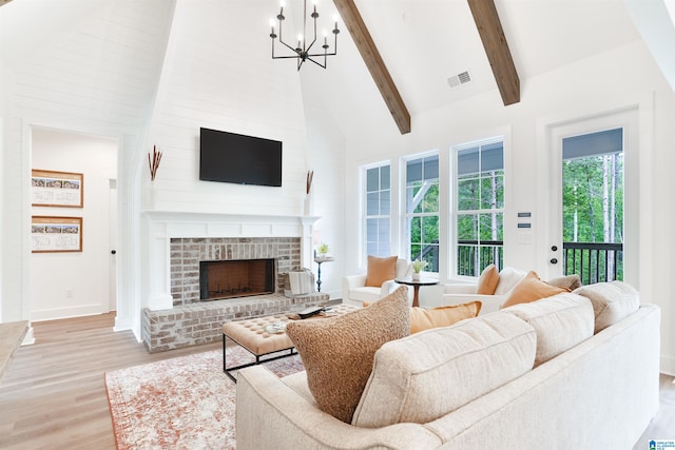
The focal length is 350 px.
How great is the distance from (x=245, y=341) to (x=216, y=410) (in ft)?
1.54

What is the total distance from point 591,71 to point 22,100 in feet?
18.6

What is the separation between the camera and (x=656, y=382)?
6.81 ft

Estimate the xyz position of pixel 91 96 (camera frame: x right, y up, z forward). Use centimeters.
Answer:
(-278, 145, 396)

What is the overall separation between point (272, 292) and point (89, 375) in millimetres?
2275

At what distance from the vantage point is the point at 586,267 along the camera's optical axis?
350 centimetres

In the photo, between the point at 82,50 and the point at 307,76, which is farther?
the point at 307,76

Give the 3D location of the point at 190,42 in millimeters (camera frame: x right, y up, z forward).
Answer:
(-1678, 2081, 3996)

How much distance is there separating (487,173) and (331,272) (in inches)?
117

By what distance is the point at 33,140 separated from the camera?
465cm

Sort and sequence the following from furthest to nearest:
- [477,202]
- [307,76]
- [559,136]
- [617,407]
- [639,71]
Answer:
[307,76] → [477,202] → [559,136] → [639,71] → [617,407]

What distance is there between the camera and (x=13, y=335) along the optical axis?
2.00m

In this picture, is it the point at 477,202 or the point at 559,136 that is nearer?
the point at 559,136

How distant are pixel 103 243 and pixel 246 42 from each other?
3.50 meters

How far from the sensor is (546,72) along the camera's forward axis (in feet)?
12.0

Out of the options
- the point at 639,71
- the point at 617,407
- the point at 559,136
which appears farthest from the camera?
the point at 559,136

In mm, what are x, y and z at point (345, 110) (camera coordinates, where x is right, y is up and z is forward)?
(131, 1905, 5805)

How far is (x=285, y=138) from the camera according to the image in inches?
191

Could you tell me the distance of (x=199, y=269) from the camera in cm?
427

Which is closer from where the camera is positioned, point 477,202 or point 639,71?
point 639,71

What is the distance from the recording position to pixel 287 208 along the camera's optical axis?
15.9 feet

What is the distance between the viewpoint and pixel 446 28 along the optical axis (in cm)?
391

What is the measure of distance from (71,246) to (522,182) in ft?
19.3
